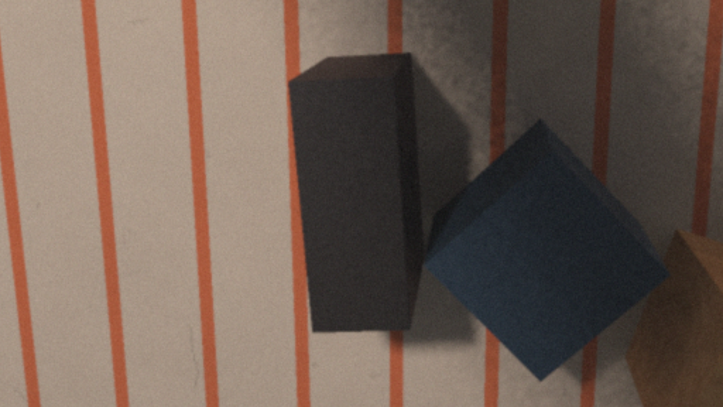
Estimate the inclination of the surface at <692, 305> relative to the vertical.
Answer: Approximately 0 deg.
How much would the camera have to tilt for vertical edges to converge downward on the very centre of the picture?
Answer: Approximately 18 deg.
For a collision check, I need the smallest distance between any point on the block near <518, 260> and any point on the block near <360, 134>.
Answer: Approximately 0.5 centimetres.
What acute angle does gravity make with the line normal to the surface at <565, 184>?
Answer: Approximately 0 deg.
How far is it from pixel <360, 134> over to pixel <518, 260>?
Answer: Approximately 6.9 centimetres.
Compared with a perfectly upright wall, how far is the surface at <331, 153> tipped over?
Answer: Approximately 90 deg.
